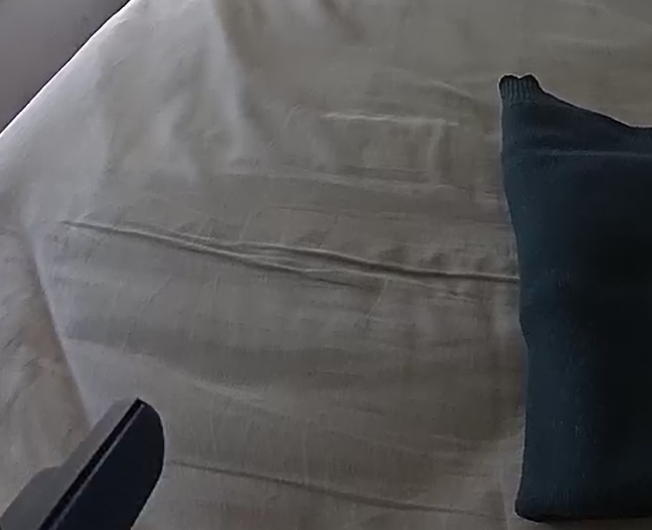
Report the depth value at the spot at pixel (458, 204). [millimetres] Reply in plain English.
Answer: Looks like 381 millimeters.
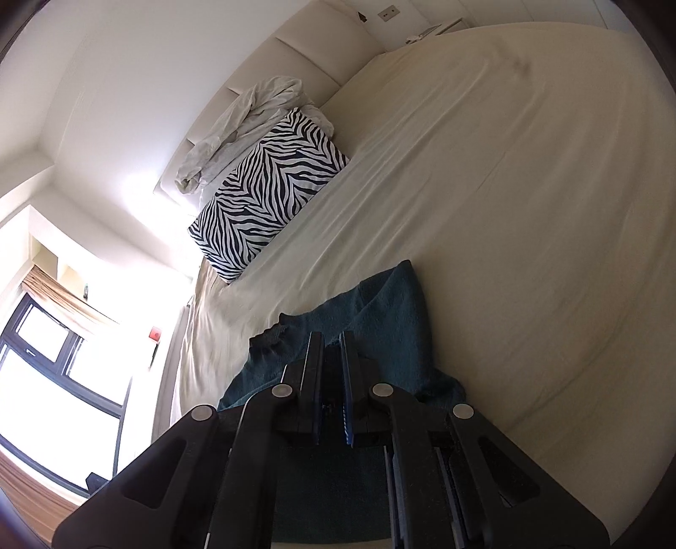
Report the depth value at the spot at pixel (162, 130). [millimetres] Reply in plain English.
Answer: Looks like 1396 millimeters.
